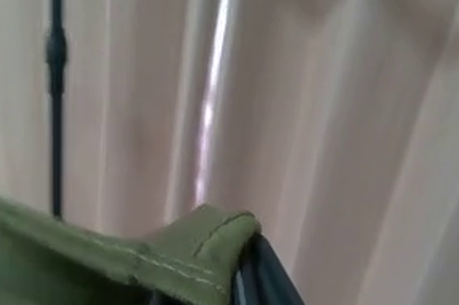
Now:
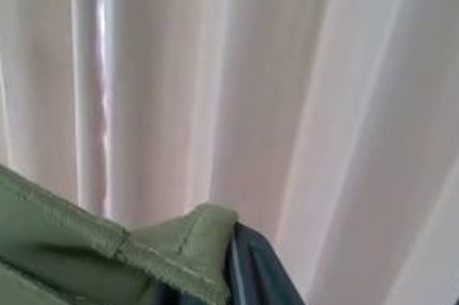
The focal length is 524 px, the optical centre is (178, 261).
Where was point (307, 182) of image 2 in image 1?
[384, 277]
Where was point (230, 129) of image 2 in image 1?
[314, 221]
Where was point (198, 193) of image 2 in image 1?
hidden
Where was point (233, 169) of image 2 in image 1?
[313, 257]
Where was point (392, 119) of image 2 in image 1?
out of view
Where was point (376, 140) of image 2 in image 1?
[456, 244]
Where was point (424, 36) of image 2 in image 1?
out of view
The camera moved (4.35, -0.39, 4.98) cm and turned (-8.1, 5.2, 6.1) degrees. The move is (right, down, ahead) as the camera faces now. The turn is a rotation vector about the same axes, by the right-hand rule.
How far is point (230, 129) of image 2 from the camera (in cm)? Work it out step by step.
Match in image 1: (314, 221)
Lens distortion: small
With the camera's turn undone = (314, 221) rotated by (8.1, -5.2, -6.1) degrees = (258, 135)
Parallax in x = 258 - 230 = 28 px
Pixels from centre = 258 - 178 = 80 px
Depth = (focal length × move right - pixels from centre × move ahead) / parallax = (524 × 4.35 - 80 × 4.98) / 28 = (2279.4 - 398.4) / 28 = 1881 / 28 = 67.2 cm
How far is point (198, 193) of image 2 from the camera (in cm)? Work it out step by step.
Match in image 1: hidden, so can't triangulate
Depth ≈ 78.4 cm
